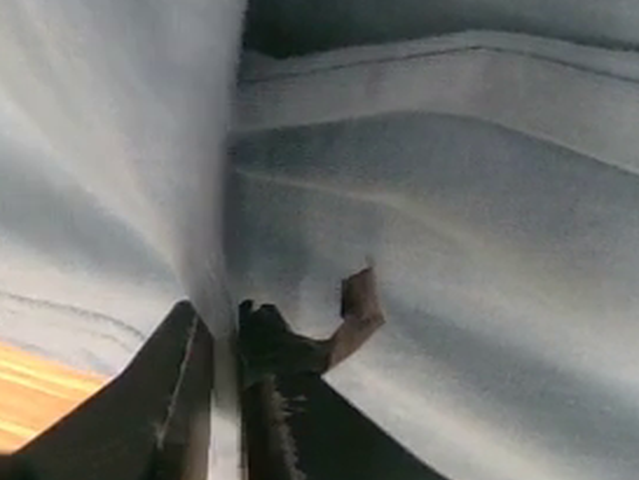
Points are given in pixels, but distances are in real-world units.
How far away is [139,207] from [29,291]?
53 millimetres

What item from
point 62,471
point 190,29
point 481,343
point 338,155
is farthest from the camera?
point 481,343

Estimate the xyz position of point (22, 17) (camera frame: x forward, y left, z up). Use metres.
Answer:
(0.135, 0.045, 0.034)

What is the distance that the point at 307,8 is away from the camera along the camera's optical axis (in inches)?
5.07

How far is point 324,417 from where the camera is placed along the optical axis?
0.096 meters

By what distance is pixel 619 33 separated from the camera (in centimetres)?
11.8

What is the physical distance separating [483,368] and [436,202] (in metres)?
0.039

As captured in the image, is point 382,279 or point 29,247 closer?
point 382,279

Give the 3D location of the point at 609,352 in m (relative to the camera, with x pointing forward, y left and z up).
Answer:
(0.153, -0.046, -0.018)

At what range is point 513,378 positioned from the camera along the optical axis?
16.5 cm

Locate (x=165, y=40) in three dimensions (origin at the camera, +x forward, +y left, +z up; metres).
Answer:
(0.124, 0.021, 0.027)

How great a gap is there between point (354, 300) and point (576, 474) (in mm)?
55

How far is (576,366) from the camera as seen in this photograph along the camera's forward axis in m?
0.159

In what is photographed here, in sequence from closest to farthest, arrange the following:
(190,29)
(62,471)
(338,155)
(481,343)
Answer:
(62,471)
(190,29)
(338,155)
(481,343)

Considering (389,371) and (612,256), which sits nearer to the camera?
(612,256)

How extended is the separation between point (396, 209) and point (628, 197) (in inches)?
1.33

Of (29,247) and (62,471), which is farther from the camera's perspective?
(29,247)

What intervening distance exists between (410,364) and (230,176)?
0.161 feet

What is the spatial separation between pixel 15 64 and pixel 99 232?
3.8 centimetres

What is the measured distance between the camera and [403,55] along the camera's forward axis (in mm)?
121

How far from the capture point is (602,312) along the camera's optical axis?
0.478 ft

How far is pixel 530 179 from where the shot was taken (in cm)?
13.5

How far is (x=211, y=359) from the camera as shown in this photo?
0.135 metres
